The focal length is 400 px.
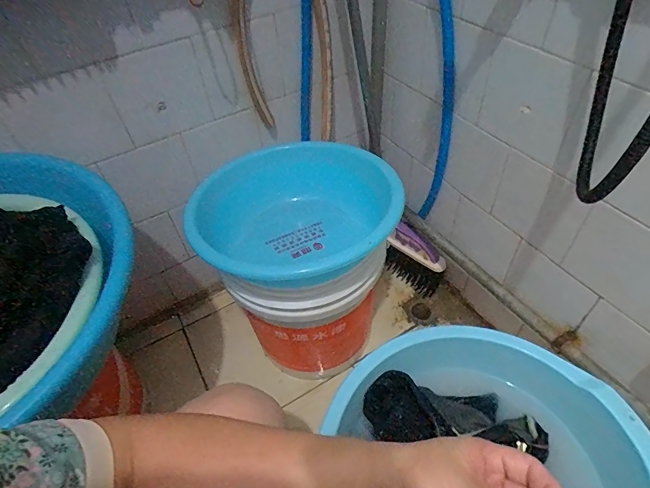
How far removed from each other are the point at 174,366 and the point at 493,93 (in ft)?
2.93

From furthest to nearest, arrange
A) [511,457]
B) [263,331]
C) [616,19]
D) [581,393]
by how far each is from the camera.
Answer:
[263,331] > [581,393] > [616,19] > [511,457]

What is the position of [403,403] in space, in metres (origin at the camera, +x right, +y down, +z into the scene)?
(0.102, 0.206, 0.522)

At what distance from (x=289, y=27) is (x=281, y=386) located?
2.351 feet

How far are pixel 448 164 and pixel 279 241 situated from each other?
0.36 meters

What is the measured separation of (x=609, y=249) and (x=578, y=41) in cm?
28.7

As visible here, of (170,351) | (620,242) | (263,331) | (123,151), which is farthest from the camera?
(170,351)

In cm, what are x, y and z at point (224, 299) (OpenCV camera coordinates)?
(-25.4, 13.9, 101.8)

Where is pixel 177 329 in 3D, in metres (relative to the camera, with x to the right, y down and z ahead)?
(-0.364, 0.210, 1.000)

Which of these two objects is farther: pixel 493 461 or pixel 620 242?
pixel 620 242

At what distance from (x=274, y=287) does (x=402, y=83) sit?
1.671 ft

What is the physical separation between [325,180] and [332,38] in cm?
25.9

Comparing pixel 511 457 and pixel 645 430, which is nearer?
pixel 511 457

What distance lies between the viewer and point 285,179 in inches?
30.43

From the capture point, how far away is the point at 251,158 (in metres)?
0.75

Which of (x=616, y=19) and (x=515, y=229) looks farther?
(x=515, y=229)

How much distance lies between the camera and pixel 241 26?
2.176 feet

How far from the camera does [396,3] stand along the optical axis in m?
0.72

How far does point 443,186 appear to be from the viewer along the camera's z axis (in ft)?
2.73

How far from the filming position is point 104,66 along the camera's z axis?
0.61 m

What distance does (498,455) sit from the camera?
0.973ft

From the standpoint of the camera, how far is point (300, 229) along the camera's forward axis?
753mm

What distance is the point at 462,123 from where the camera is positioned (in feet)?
2.35
